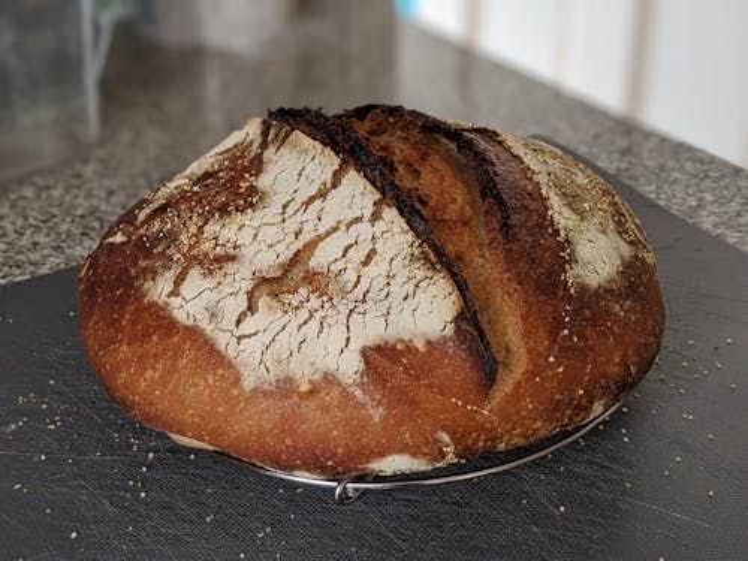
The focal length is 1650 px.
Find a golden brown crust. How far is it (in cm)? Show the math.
Position in the image: (398, 377)
Opposite edges: (89, 341), (658, 301)
Span in the image = sqrt((658 - 89)**2 + (341 - 301)**2) = 570 px
Real span ~ 23.5 cm
Distance from the camera = focal length * real span / span in the image = 1650 * 23.5 / 570 = 68.0 cm
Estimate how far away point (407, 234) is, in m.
0.672
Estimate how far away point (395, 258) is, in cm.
66.9
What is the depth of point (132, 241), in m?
0.722
